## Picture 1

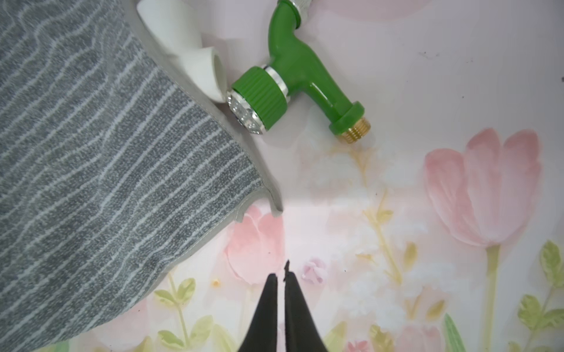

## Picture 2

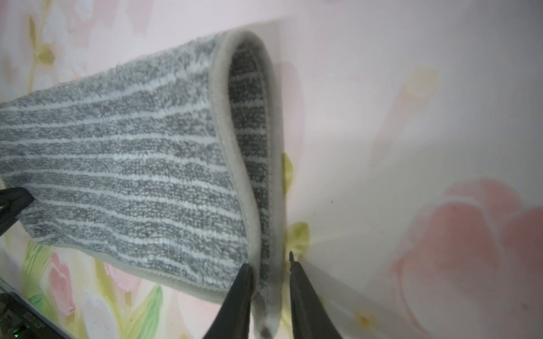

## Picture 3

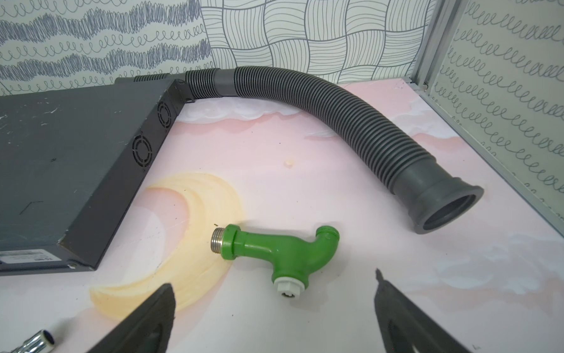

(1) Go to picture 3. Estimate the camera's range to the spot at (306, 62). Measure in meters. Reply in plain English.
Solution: Maybe 0.404 metres.
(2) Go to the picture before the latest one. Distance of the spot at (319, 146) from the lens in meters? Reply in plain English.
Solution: I'd estimate 0.088 metres.
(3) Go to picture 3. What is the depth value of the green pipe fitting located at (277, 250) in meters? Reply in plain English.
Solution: 0.169 metres from the camera.
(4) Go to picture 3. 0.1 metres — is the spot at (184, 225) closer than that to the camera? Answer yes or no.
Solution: No.
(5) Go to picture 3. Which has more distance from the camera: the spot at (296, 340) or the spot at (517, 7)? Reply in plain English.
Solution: That's the spot at (517, 7).
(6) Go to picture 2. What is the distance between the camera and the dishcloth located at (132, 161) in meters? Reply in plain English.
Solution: The dishcloth located at (132, 161) sits about 0.116 metres away.
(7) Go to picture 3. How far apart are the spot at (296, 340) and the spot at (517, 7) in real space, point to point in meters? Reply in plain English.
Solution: Best guess: 0.434 metres.
